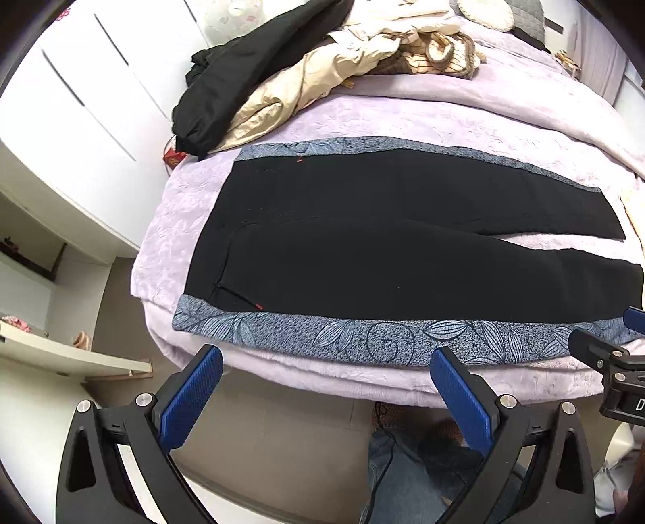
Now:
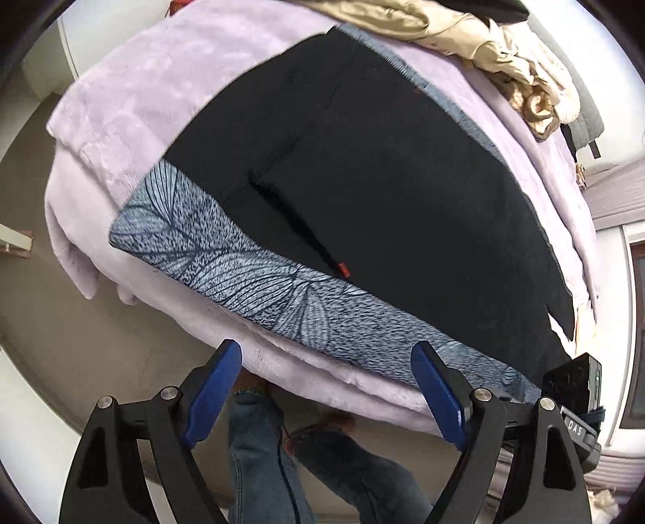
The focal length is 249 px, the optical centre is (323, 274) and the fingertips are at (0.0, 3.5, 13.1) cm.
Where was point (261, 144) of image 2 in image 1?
[215, 268]
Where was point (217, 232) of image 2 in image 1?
[207, 312]
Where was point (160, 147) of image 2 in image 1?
[182, 287]
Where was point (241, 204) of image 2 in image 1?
[214, 297]
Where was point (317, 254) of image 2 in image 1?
[247, 304]
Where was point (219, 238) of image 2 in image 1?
[207, 314]
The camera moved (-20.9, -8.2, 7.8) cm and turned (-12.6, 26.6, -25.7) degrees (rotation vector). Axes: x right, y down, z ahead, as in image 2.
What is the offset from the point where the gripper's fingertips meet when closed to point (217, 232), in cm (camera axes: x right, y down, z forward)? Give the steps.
In image 1: (207, 312)
Lens distortion: too large to triangulate
Depth ~ 12.0 cm
Right of the camera ~ -5.5 cm
Down from the camera ~ -2.1 cm
Offset = (right, down, depth) - fingertips = (-5.5, -2.1, 12.0) - (0.0, 3.5, 13.1) = (-5.5, -5.6, -1.1) cm
Would closing now pinch that exact spot? no
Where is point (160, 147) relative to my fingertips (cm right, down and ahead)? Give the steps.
In image 1: (182, 287)
Lens distortion: too large to triangulate
Depth ~ 11.9 cm
Right of the camera ~ -10.4 cm
Down from the camera ~ -8.1 cm
Offset = (right, down, depth) - fingertips = (-10.4, -8.1, 11.9) - (0.0, 3.5, 13.1) = (-10.4, -11.6, -1.2) cm
Would closing now pinch that exact spot? no
